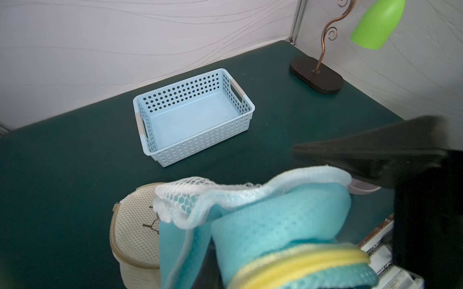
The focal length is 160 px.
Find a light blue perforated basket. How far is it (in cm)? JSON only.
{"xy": [192, 113], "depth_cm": 53.5}
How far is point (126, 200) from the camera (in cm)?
31.4
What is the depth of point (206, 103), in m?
0.559
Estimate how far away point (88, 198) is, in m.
0.397
